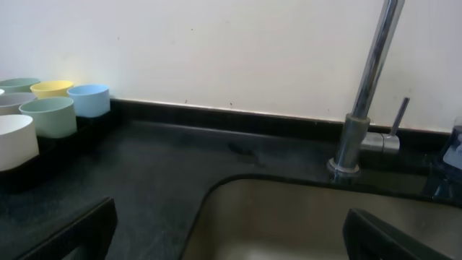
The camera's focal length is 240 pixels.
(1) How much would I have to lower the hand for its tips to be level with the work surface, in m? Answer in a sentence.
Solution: The tips are 0.17 m up.
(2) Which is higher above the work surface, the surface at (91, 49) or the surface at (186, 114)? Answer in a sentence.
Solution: The surface at (91, 49) is higher.
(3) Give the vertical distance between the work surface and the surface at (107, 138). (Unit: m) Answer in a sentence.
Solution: It's 0.00 m up.
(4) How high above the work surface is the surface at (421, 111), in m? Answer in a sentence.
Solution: Its height is 0.08 m.
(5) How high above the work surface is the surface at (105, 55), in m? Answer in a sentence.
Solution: Its height is 0.14 m.
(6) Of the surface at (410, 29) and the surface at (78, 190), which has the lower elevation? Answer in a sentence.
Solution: It's the surface at (78, 190).
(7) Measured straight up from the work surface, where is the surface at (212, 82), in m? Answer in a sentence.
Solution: It's 0.10 m up.
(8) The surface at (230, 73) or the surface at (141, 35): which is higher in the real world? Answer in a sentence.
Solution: The surface at (141, 35) is higher.
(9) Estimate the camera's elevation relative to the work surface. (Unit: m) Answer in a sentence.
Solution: It's 0.24 m up.
